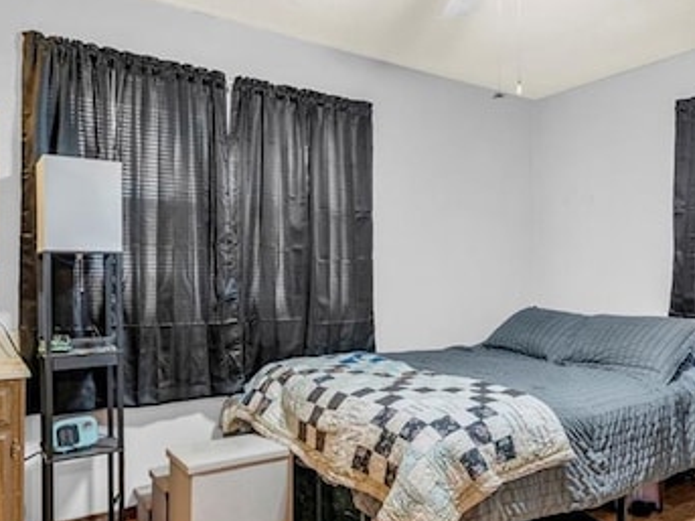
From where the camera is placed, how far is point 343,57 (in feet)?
13.2

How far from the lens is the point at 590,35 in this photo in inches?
138

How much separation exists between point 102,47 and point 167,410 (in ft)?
5.76

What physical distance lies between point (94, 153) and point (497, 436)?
2.27 m

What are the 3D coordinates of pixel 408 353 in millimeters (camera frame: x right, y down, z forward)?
(380, 571, 3944)

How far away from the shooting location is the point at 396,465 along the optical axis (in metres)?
2.21

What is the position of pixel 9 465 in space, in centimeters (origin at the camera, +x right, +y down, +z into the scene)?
(-128, 80, 274)

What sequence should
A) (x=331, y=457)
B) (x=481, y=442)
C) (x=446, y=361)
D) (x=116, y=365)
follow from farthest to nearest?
(x=446, y=361), (x=116, y=365), (x=331, y=457), (x=481, y=442)

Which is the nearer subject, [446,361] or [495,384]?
[495,384]

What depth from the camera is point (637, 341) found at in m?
3.24

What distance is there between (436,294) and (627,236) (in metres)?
1.31

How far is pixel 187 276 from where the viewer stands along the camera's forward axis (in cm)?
346

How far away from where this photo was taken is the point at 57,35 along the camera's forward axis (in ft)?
10.8

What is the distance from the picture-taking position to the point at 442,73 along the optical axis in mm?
4323

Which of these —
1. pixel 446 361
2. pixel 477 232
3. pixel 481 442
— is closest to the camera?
pixel 481 442

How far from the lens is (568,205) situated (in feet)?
14.6

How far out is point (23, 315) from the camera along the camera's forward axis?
317cm

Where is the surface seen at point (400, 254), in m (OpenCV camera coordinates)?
(0.35, -0.03, 4.17)

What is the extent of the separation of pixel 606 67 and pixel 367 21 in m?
1.60

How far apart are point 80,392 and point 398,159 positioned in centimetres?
221

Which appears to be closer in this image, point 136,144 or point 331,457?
point 331,457

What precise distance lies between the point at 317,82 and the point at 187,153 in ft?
2.95

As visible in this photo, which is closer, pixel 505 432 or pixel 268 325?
pixel 505 432
